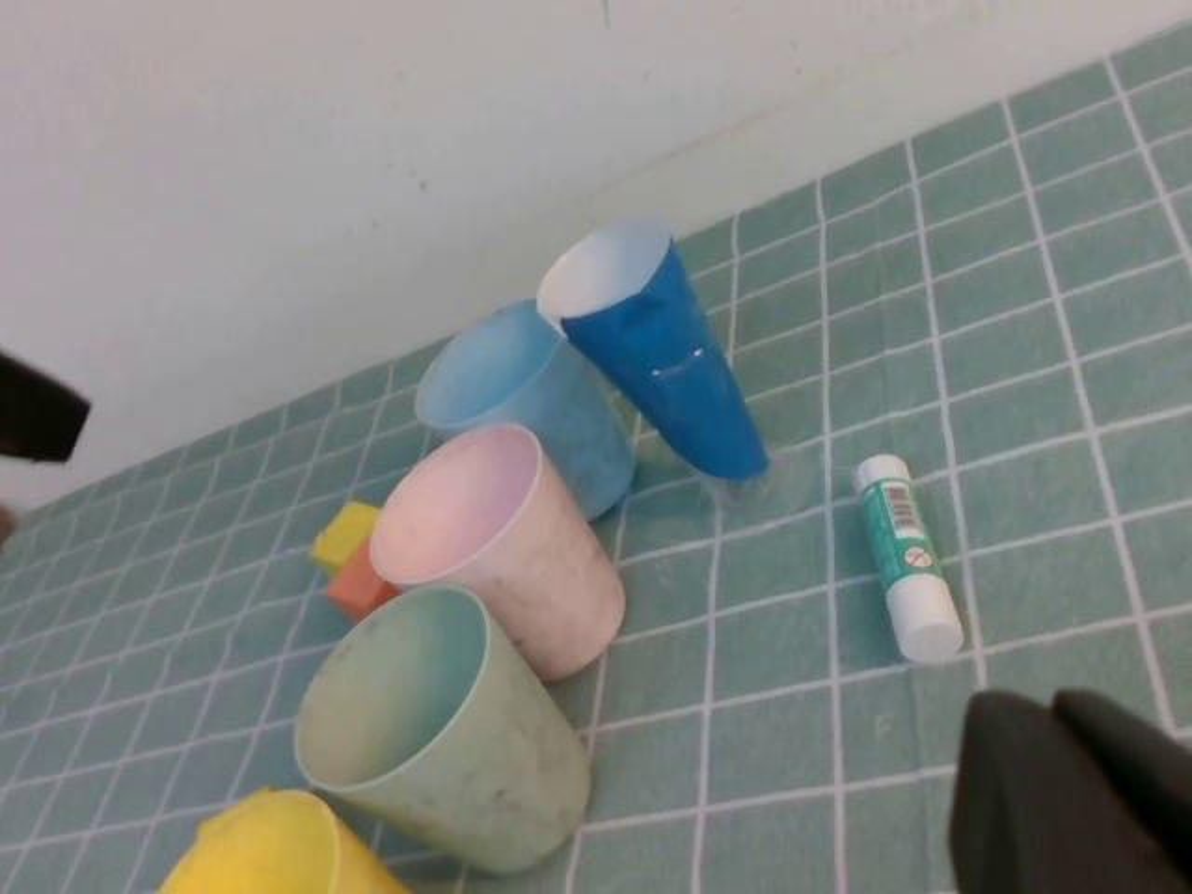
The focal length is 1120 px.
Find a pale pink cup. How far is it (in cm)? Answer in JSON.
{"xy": [481, 516], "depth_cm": 45.8}
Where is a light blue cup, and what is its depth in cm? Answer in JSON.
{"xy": [507, 371], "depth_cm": 49.9}
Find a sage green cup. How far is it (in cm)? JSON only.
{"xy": [392, 699], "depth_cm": 40.6}
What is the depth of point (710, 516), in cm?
47.2
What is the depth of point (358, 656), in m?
0.399
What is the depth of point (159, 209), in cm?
67.4
